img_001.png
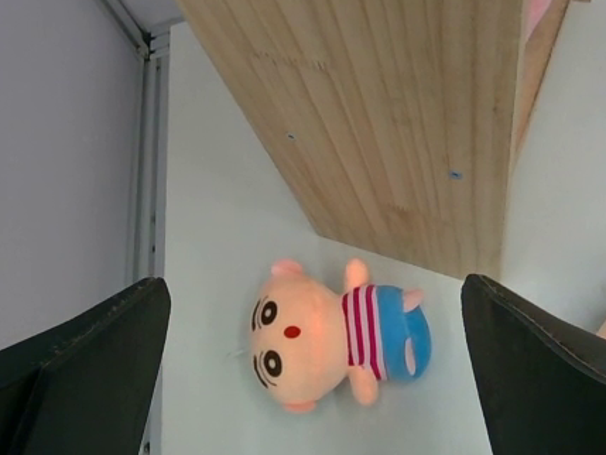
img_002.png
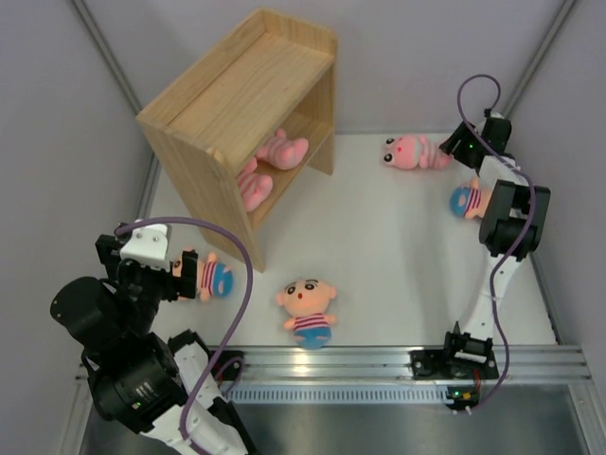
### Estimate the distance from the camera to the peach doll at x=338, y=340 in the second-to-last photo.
Maybe 48.4 cm.

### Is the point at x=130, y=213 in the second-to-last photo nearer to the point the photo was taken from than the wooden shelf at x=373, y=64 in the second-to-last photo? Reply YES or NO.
NO

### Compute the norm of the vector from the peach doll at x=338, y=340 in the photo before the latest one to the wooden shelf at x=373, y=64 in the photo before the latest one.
Estimated: 26.1 cm.

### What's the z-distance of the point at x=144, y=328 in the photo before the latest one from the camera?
The camera is 13.0 cm from the point at x=144, y=328 in the photo before the latest one.

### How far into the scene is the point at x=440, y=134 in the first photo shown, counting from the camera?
Depth: 33.7 cm.

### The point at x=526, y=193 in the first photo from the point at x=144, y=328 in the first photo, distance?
About 52.0 cm apart.

